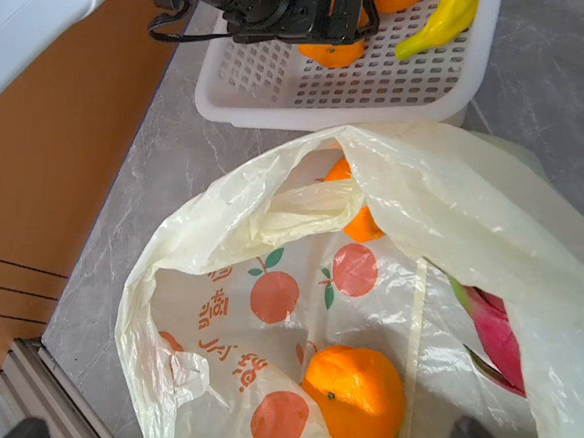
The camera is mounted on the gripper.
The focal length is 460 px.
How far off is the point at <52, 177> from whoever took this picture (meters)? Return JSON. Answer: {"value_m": 0.633}
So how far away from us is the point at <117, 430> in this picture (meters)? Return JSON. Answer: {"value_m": 0.514}
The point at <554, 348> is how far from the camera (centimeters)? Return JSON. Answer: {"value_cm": 19.6}
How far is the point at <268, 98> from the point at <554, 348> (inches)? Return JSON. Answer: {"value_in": 14.5}
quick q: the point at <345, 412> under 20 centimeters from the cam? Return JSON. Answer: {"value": false}
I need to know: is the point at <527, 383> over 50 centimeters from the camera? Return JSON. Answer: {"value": false}
